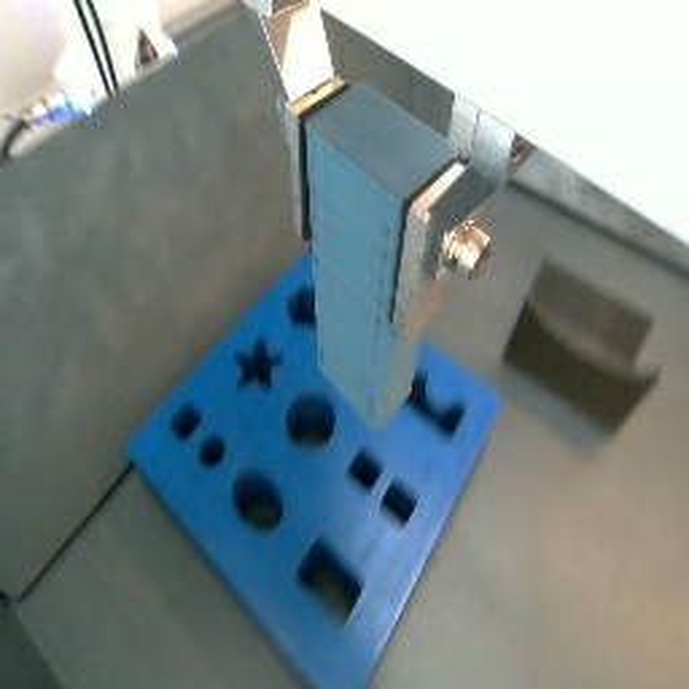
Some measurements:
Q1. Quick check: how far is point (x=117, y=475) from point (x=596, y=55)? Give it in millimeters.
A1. Roughly 405 millimeters.

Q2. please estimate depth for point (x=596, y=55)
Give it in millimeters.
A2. Roughly 64 millimeters.

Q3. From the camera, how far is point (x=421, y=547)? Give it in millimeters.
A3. Roughly 308 millimeters.

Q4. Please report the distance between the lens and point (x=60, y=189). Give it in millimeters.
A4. Roughly 349 millimeters.

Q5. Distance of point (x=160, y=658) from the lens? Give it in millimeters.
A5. Roughly 313 millimeters.

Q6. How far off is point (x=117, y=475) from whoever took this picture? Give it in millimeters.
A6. Roughly 372 millimeters.

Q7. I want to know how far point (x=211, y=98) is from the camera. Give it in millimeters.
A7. Roughly 438 millimeters.

